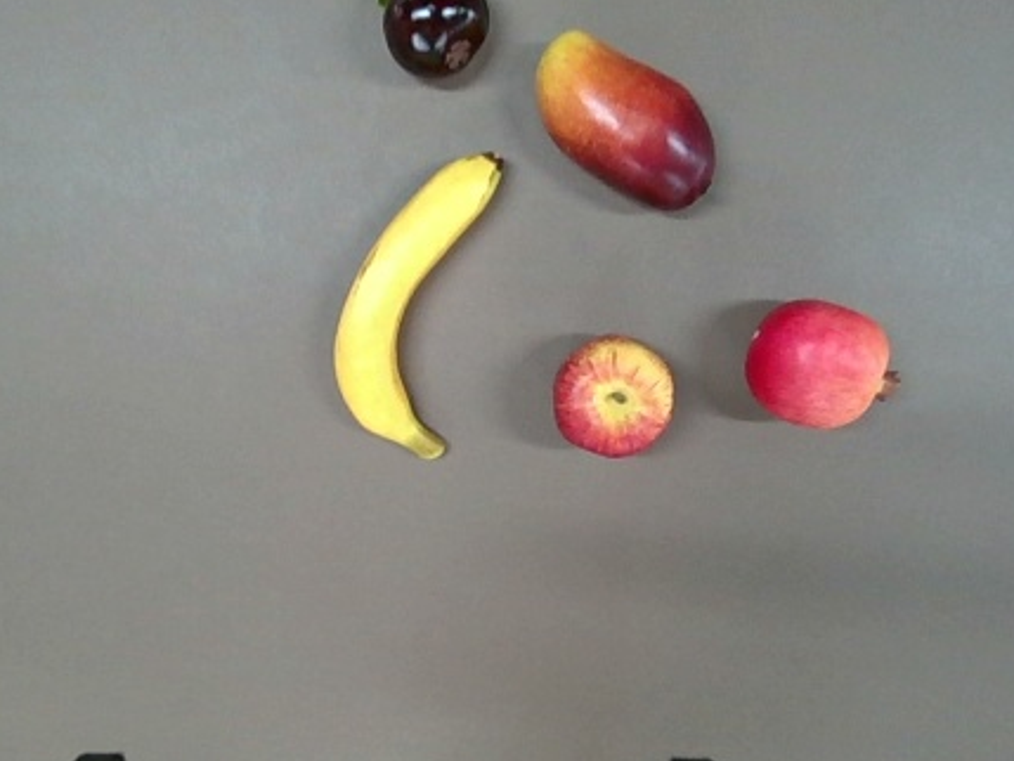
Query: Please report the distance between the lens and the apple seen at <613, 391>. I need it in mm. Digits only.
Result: 529
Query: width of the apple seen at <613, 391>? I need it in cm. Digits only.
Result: 6.8
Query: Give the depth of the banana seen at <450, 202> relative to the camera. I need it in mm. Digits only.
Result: 541
